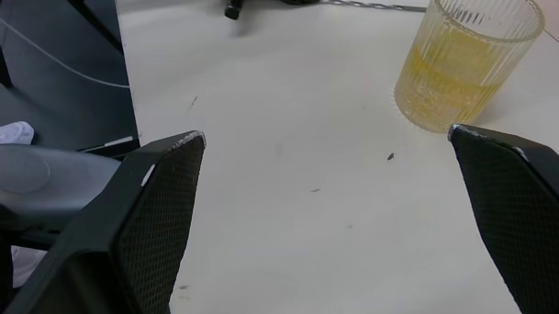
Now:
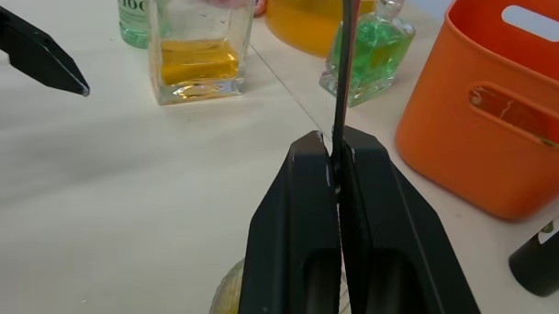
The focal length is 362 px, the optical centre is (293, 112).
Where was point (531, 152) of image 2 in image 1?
out of view
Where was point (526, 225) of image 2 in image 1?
out of view
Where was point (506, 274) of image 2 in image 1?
out of view
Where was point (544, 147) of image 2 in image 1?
out of view
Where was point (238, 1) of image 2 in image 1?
out of view
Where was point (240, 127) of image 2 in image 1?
out of view
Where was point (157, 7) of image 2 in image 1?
out of view
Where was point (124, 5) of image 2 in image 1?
out of view
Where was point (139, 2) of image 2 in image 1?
out of view
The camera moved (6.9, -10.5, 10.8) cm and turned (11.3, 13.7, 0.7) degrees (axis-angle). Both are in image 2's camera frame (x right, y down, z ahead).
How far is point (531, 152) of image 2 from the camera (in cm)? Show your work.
Match in image 1: out of view, so can't triangulate
Estimated depth: about 28.2 cm
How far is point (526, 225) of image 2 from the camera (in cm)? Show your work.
Match in image 1: out of view, so can't triangulate
Estimated depth: about 33.9 cm
